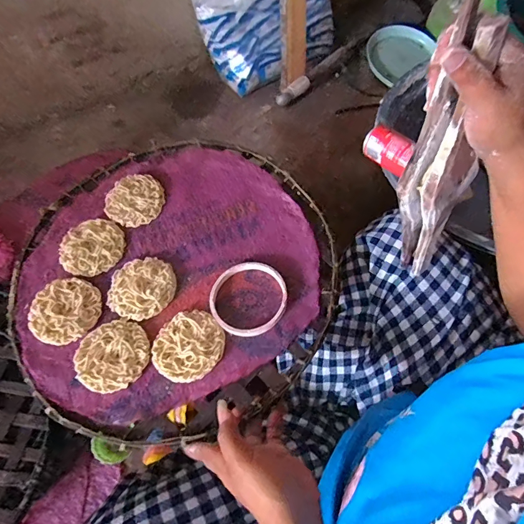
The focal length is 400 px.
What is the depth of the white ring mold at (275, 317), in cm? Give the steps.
Endpoints: (208, 299), (287, 299)
True size ≈ 9.0 cm
Apparent size = 287 - 208 = 79 px
Depth = focal length * true size / apparent size = 400 * 9.0 / 79 = 45.6 cm
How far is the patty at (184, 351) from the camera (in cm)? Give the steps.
Endpoints: (151, 348), (225, 348)
True size ≈ 8.0 cm
Apparent size = 225 - 151 = 74 px
Depth = focal length * true size / apparent size = 400 * 8.0 / 74 = 43.2 cm
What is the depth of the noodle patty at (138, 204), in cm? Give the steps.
Endpoints: (104, 201), (165, 201)
True size ≈ 8.2 cm
Apparent size = 165 - 104 = 61 px
Depth = focal length * true size / apparent size = 400 * 8.2 / 61 = 53.8 cm
